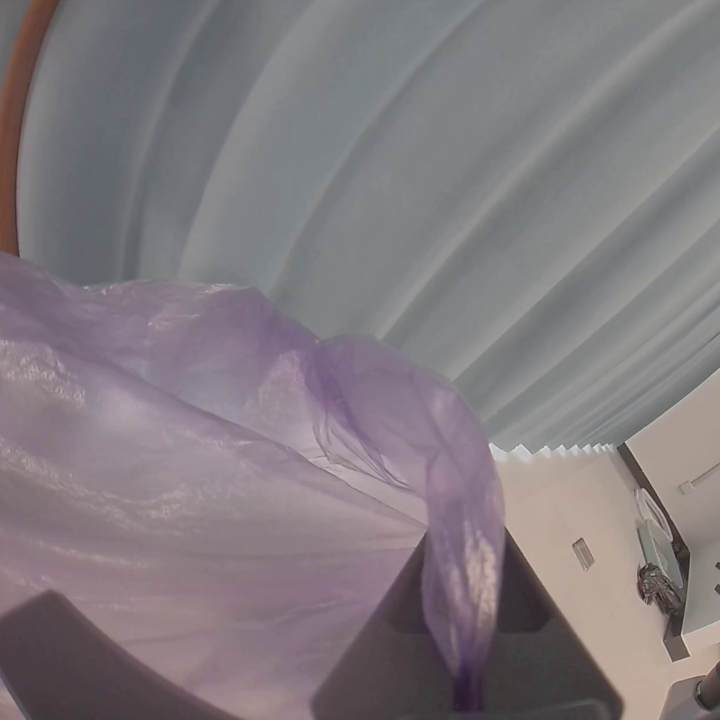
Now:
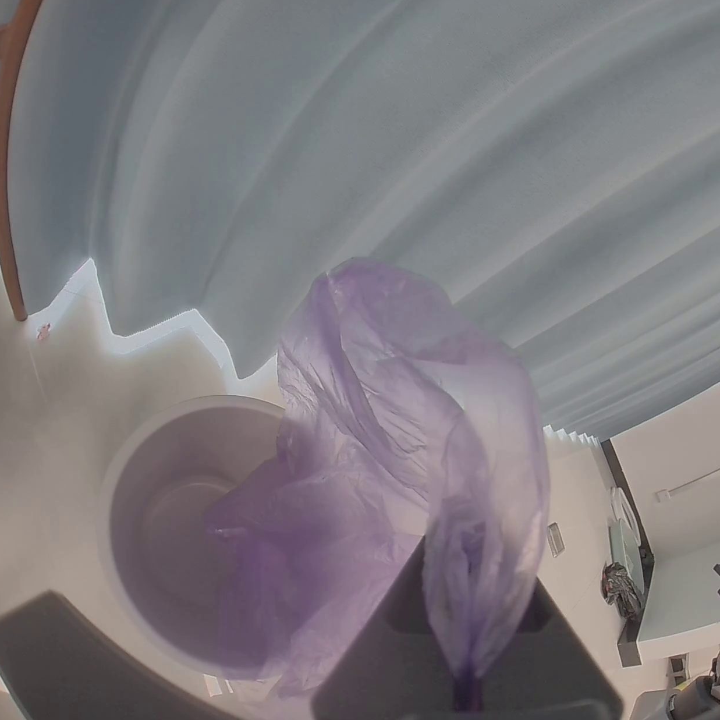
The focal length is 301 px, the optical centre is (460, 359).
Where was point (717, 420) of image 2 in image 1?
out of view
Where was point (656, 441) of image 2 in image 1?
[669, 436]
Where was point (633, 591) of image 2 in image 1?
[670, 587]
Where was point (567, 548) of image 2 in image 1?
[597, 558]
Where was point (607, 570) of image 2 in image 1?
[641, 572]
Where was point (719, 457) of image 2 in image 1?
out of view
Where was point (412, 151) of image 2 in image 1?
[395, 296]
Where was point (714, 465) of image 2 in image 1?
out of view
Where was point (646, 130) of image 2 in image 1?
[591, 209]
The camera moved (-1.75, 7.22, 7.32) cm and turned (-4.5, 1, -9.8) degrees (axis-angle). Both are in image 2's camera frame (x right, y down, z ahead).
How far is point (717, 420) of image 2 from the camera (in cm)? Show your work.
Same point in image 1: out of view, so can't triangulate
Depth by eye ≈ 165.5 cm
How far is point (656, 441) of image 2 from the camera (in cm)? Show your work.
Same point in image 1: (669, 436)
Lens distortion: too large to triangulate
Depth by eye ≈ 185.8 cm
